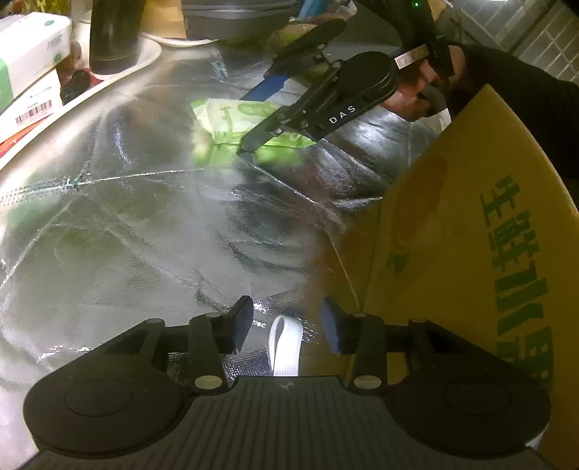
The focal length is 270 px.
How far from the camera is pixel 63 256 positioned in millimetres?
132

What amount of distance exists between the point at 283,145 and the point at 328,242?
104mm

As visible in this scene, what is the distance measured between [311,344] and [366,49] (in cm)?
22.1

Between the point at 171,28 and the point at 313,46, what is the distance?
0.763 feet

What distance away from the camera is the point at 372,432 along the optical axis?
43mm

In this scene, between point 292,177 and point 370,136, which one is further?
point 370,136

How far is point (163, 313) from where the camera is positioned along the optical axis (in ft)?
0.479

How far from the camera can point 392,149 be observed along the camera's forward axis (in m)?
0.347

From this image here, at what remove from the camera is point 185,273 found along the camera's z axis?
0.537 ft

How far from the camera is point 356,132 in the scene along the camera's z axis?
329mm

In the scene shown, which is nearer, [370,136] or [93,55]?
[93,55]

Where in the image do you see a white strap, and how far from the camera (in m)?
(286, 344), 0.167 m

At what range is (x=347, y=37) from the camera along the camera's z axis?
0.168m

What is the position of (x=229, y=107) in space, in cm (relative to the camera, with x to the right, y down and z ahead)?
(-5.3, -12.3, 22.1)

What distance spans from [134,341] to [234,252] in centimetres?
11.1

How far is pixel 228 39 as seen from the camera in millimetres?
287

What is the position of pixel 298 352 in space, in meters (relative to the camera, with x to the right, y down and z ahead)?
(0.007, 0.075, 0.168)

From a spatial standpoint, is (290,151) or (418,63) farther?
(290,151)
